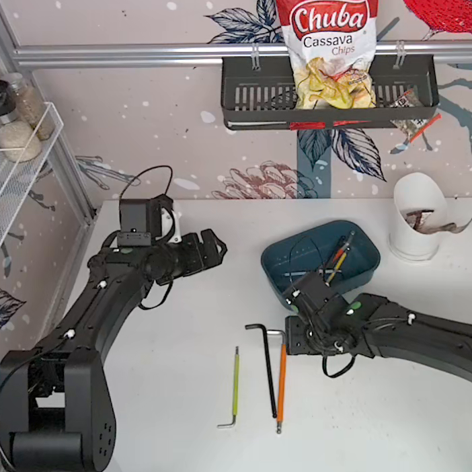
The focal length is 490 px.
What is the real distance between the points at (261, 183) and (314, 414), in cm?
59.3
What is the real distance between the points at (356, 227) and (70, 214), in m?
0.722
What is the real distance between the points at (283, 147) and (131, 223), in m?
0.536
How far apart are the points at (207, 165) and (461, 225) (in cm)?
60.9
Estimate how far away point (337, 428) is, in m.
0.881
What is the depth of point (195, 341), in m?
1.004
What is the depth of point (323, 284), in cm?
72.5
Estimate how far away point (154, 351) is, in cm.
98.6
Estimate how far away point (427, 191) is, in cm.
106.4
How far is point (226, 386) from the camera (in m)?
0.931
